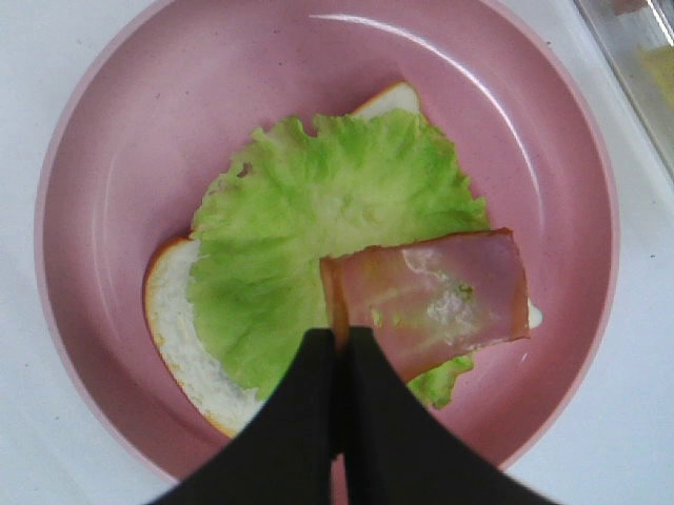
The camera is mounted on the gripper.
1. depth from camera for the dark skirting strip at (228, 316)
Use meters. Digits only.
not in frame
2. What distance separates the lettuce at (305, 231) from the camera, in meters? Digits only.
0.185
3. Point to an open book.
no open book in this image
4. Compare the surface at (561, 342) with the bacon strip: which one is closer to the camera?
bacon strip
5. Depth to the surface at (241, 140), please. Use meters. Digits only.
0.208
